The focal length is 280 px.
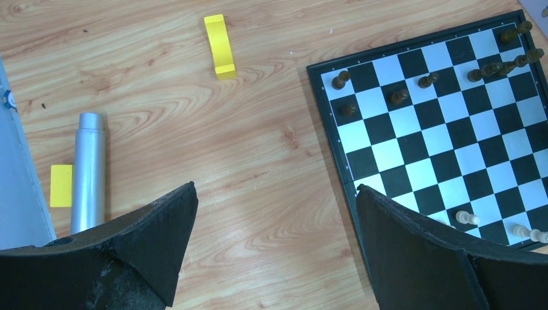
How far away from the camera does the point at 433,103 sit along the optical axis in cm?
36.8

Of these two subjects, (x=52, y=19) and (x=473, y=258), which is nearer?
(x=473, y=258)

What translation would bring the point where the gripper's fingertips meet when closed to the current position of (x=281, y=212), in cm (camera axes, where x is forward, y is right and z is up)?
(21.9, 0.5, -5.4)

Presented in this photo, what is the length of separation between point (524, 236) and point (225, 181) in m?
0.39

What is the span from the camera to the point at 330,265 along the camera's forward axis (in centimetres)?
36.9

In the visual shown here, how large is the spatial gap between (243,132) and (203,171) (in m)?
0.07

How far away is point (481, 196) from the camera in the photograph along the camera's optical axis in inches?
14.39

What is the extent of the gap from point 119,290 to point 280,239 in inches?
11.92

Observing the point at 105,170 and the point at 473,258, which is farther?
the point at 105,170

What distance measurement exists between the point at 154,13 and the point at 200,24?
2.45 inches

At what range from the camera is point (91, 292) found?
0.06m

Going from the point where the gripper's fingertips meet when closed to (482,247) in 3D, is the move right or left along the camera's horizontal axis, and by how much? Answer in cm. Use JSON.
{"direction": "right", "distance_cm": 5.6}

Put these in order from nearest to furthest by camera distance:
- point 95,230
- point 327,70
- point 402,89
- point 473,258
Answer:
point 473,258 → point 95,230 → point 402,89 → point 327,70

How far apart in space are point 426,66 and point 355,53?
98 millimetres

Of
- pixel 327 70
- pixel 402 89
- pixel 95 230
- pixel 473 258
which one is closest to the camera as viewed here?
pixel 473 258

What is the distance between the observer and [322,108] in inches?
14.14

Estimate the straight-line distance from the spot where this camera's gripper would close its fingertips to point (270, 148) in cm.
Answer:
22.5

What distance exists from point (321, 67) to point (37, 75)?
367mm

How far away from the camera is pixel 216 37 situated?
1.186 feet

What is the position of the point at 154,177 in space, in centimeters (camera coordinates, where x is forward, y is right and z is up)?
(36.0, -16.1, -2.6)

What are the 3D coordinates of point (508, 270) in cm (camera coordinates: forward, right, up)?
(5.2, 4.3, -2.1)

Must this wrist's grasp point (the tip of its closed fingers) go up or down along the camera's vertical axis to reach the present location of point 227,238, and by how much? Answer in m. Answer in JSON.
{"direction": "down", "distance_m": 0.088}

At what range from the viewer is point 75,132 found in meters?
0.33

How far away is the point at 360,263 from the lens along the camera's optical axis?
14.64 inches

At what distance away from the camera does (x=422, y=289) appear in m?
0.08

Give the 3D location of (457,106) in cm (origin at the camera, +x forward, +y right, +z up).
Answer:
(37.0, 23.8, 6.8)
